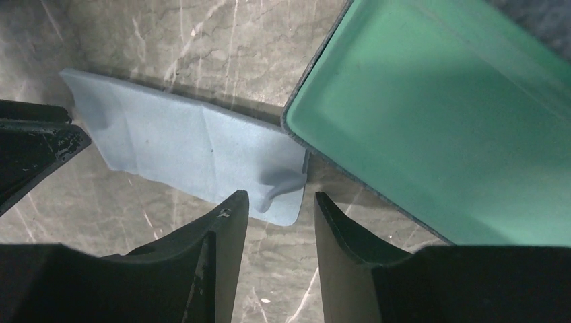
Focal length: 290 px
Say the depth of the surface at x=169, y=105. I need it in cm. About 14.7 cm from the camera.
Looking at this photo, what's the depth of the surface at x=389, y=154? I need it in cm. Roughly 12.6 cm from the viewpoint.
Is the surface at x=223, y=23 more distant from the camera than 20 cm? no
